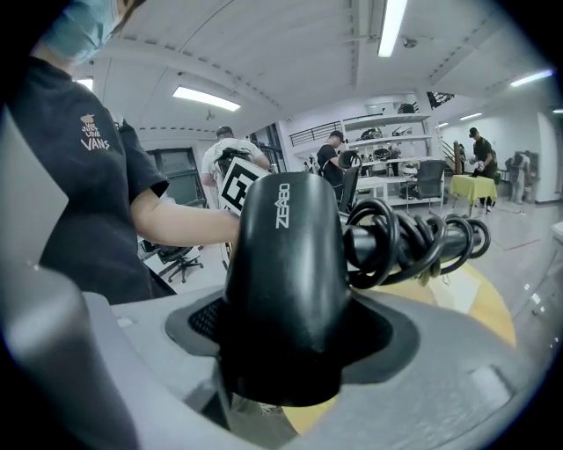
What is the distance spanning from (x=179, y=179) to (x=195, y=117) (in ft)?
5.560

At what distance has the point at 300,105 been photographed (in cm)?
280.7

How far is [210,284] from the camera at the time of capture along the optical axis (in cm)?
159.7

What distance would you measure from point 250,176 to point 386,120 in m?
3.331

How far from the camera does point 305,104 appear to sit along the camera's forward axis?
276.0 cm

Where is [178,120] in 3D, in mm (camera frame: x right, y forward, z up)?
(-2330, 2052, 2218)

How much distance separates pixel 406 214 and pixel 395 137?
4.870ft

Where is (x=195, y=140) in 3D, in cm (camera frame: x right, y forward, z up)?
(-245.9, 298.5, 226.6)

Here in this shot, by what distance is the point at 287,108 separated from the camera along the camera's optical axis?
294.0 centimetres

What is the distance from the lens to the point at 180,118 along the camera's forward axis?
200.8 centimetres

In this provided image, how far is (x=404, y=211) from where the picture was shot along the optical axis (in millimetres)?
2145

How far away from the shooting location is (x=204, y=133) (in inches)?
121.52

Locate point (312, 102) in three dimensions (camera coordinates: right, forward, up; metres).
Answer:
(0.732, 2.686, 3.027)

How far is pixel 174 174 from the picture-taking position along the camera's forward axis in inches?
114.37

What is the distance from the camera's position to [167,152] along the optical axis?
2.656 m
